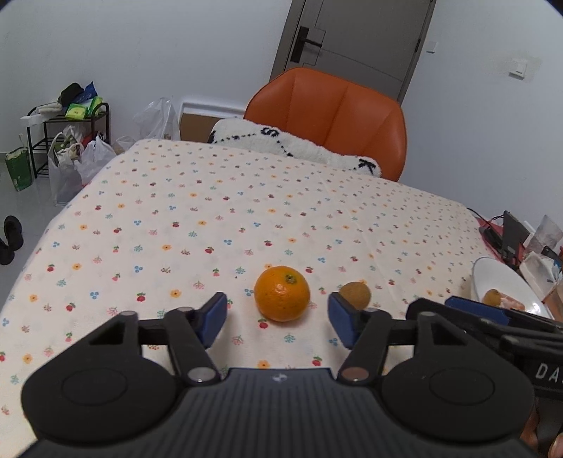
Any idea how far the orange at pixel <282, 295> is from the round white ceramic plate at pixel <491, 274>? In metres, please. 0.299
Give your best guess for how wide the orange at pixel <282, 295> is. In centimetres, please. 3.7
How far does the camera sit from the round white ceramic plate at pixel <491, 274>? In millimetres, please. 263
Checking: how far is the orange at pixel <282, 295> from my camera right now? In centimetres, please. 16.6
